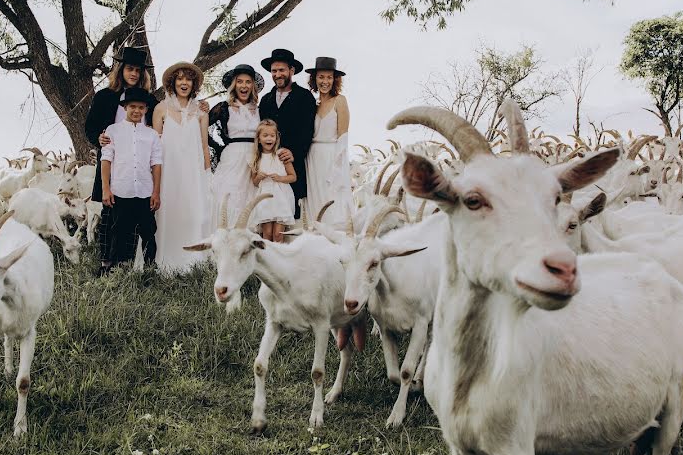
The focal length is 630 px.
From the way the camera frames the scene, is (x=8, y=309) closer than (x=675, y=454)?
No

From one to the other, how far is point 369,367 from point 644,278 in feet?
9.47

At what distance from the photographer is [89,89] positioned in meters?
13.1

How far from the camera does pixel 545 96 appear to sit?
36116mm

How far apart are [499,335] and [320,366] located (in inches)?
103

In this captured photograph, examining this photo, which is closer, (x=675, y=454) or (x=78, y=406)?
(x=675, y=454)

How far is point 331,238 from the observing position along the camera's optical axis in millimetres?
5408

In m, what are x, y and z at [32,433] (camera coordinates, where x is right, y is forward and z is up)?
(-2.19, 4.41, -1.46)

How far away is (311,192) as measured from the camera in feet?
26.3

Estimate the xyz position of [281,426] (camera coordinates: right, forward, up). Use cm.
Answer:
(-46, 477, -150)

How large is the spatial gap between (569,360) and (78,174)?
1206 centimetres

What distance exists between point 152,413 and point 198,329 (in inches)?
59.0

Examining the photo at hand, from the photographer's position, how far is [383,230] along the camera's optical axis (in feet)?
24.9

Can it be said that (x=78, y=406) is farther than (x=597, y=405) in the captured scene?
Yes

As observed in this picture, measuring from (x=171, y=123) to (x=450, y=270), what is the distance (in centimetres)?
631

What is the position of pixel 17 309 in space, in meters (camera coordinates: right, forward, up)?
(-2.47, 4.71, -0.63)

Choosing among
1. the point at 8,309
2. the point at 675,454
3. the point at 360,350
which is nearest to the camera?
the point at 675,454

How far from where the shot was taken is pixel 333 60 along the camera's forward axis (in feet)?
24.8

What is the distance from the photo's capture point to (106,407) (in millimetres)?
4908

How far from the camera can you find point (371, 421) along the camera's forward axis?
16.3 feet

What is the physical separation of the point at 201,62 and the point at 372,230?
34.4 ft

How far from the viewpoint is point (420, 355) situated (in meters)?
5.21

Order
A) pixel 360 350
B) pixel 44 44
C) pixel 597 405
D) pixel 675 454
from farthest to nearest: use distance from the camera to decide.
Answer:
pixel 44 44
pixel 360 350
pixel 675 454
pixel 597 405
